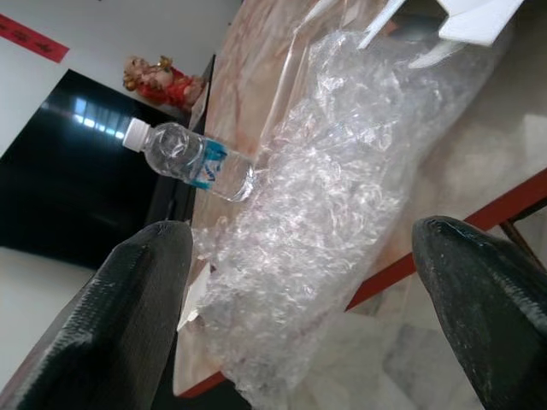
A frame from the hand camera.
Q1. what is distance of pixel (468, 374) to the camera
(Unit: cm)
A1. About 7.5 cm

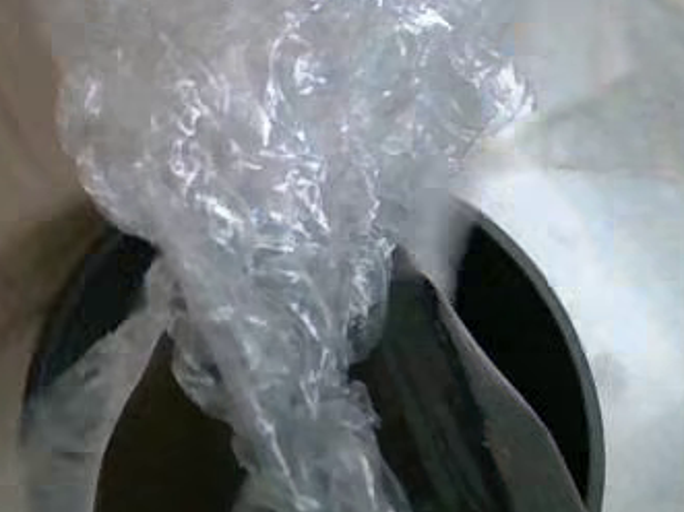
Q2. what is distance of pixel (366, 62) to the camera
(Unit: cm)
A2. About 9.4 cm

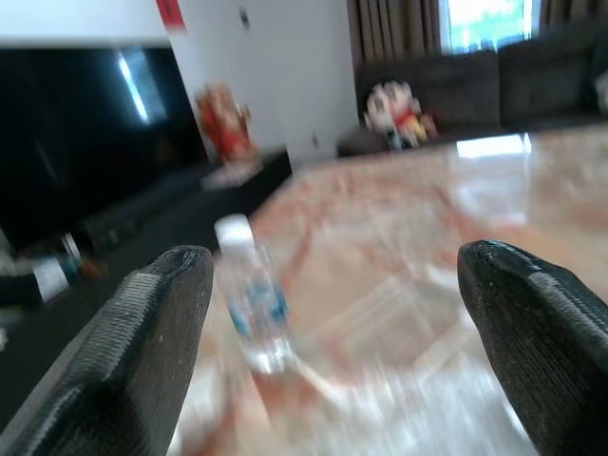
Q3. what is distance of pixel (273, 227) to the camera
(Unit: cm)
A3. About 68.5 cm

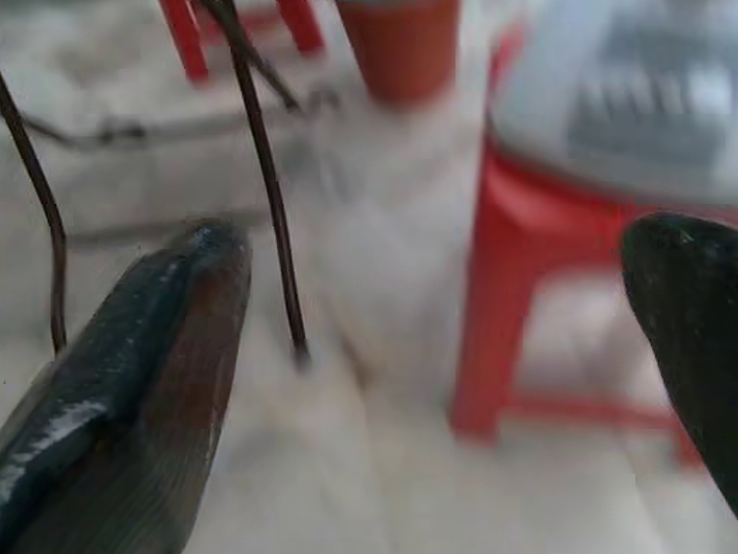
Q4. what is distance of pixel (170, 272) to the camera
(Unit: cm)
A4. About 7.1 cm

